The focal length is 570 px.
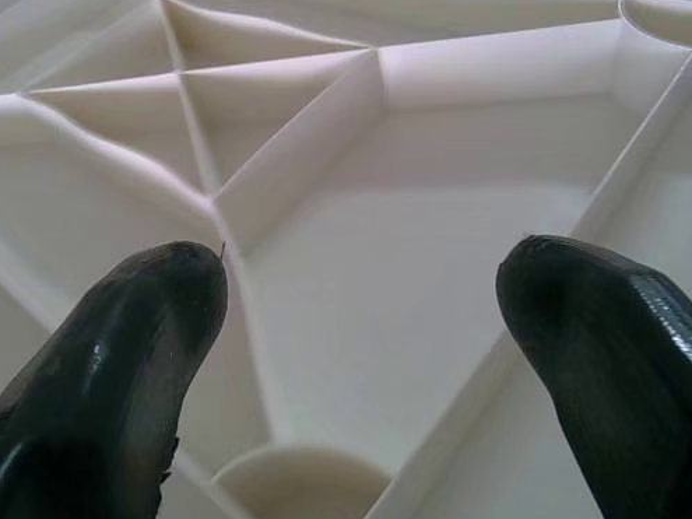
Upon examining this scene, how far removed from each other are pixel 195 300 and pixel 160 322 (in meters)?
0.013

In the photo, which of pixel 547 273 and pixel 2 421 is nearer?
pixel 2 421

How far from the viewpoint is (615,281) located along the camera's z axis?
7.2 cm

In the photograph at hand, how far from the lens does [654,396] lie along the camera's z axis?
2.56 inches

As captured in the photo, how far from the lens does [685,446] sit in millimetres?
60

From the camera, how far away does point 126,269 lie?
0.263 feet

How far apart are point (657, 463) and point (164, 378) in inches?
2.31

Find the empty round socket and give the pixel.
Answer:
(299, 500)

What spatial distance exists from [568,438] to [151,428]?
2.22 inches

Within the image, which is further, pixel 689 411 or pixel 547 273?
pixel 547 273

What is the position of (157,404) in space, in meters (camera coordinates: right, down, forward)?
(-0.024, 0.018, 0.071)

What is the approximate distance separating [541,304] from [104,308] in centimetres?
6.3

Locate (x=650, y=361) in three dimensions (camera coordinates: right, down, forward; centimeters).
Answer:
(3.4, 1.1, 6.5)

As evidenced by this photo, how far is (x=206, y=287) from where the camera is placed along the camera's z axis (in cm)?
9.1

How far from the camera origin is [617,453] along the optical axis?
0.070 metres

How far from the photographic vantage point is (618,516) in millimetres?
70

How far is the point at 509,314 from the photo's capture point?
0.325ft
